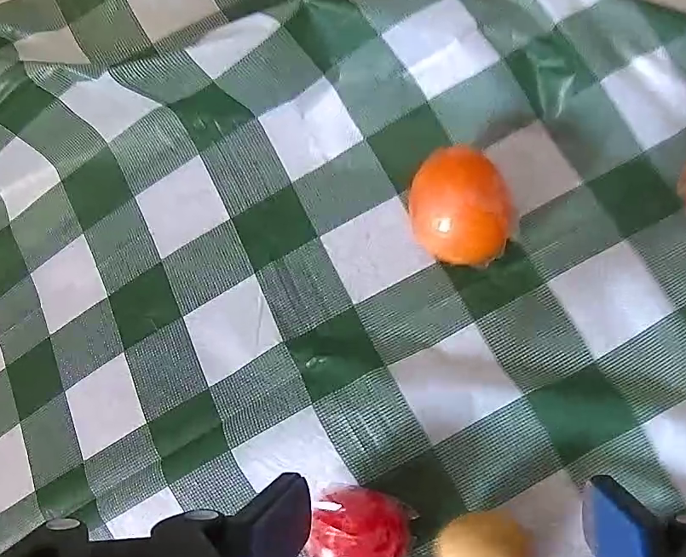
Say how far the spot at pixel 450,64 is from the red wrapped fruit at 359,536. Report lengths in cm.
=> Straight line: 16.5 centimeters.
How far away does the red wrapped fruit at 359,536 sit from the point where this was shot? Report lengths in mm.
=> That's 173 millimeters.
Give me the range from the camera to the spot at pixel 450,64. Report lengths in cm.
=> The spot at pixel 450,64 sits about 22.3 centimeters away.
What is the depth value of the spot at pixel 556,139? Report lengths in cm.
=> The depth is 22.2 centimeters.
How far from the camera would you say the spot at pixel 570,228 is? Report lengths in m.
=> The spot at pixel 570,228 sits about 0.209 meters away.
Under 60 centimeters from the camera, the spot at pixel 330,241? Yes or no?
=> yes
